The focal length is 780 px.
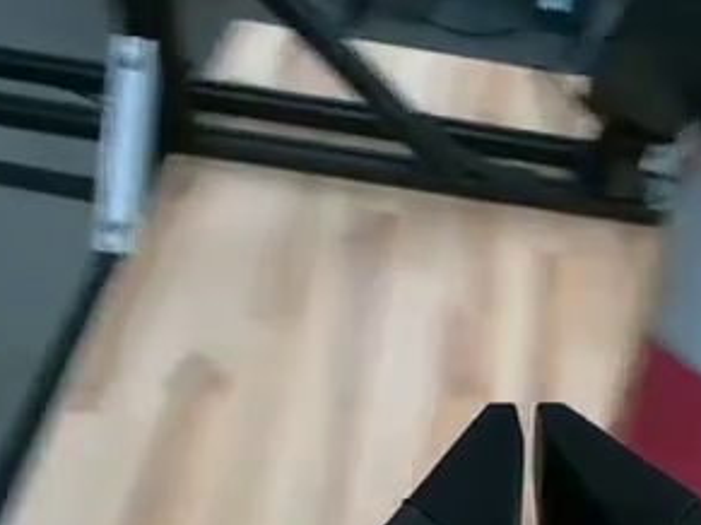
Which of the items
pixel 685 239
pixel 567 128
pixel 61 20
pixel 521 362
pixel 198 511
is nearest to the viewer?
pixel 685 239

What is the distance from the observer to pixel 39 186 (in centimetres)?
180.2

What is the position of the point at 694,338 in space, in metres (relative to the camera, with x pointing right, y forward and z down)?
(0.072, 0.157, 0.016)

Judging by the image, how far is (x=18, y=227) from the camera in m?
1.719

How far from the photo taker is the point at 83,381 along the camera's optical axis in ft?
1.738

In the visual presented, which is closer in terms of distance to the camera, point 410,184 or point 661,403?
point 661,403

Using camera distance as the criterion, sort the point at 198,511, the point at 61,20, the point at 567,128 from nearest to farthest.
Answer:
the point at 198,511
the point at 567,128
the point at 61,20

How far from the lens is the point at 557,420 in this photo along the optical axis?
0.307 feet

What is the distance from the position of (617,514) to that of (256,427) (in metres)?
0.459

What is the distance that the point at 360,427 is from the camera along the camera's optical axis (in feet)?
1.681

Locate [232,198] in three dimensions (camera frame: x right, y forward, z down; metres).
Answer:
(-0.089, 0.640, -0.049)

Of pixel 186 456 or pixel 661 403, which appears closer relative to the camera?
pixel 661 403

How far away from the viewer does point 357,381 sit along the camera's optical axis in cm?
53.5

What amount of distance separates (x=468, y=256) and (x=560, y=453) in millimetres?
529

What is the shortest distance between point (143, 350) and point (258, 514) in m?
0.143

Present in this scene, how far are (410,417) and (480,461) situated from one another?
44.5 cm

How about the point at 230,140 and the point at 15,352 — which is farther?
the point at 15,352

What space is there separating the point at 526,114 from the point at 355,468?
0.385 metres

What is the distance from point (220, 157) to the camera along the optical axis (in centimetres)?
66.9

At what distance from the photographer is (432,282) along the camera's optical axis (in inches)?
23.30

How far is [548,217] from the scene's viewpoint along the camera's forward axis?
639mm

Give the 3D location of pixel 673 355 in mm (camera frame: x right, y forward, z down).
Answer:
(70, 162, 20)

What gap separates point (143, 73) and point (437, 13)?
1483 mm
